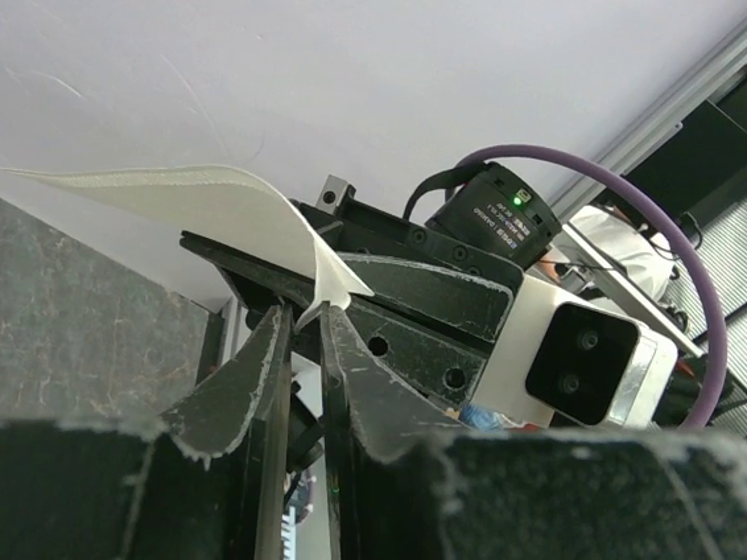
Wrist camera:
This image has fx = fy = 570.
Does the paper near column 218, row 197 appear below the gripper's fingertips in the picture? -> No
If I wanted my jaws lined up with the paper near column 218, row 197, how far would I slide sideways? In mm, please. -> Left 25 mm
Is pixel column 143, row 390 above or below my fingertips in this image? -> Below
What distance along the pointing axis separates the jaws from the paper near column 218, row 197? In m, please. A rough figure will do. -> 0.04 m
